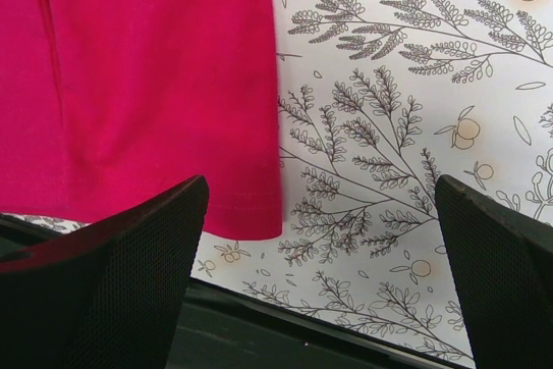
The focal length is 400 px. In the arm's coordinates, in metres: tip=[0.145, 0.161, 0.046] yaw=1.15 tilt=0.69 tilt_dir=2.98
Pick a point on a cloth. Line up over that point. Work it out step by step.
Cloth: at (136, 57)
Spot straight below the gripper: (337, 160)
Offset right in the image ≈ -0.093 m
Offset up in the image ≈ 0.046 m
Image right, in the arm's axes = (cos(yaw), sin(yaw)) = (cos(1.15), sin(1.15)) = (0.408, 0.913)
Image up, in the arm's axes = (-sin(yaw), cos(yaw)) = (-0.913, 0.408)
Move = offset right × image right + offset up × image up = -0.093 × (0.408, 0.913) + 0.046 × (-0.913, 0.408) = (-0.080, -0.066) m
Goal = tip + move = (0.145, 0.161) + (-0.080, -0.066) = (0.065, 0.095) m
Distance to move = √((-0.080)² + (-0.066)²) = 0.104 m
Lined up before moving (within 0.02 m)? 0.104 ≥ 0.02, so no
